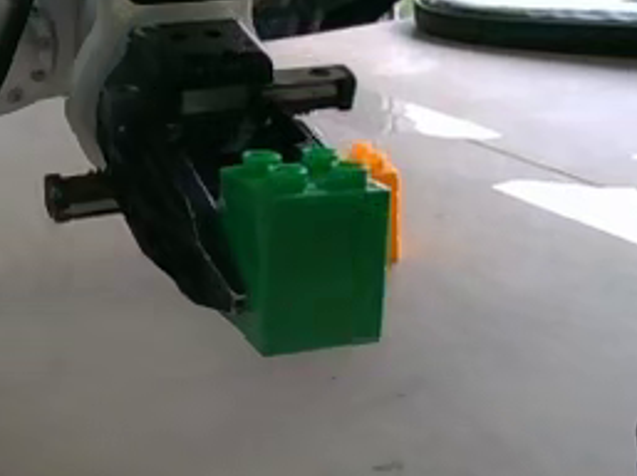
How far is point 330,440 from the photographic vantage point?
27.8 centimetres

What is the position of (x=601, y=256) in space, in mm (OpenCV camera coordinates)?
(109, 8, 394)

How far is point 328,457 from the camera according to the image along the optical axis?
0.270 meters

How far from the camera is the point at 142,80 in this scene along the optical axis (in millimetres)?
278

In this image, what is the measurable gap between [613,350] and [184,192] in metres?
0.152

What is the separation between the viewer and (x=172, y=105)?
0.280 m

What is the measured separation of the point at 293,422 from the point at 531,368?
0.080 m

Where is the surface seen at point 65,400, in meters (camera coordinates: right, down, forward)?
(-0.079, 0.050, 0.296)

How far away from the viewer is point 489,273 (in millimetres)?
381

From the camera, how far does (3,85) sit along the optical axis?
351 millimetres

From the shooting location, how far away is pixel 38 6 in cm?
34.0

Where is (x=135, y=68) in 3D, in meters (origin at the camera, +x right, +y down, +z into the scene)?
(-0.053, -0.048, 0.282)

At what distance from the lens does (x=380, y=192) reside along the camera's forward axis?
0.756 feet

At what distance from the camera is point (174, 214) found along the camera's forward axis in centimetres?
25.4
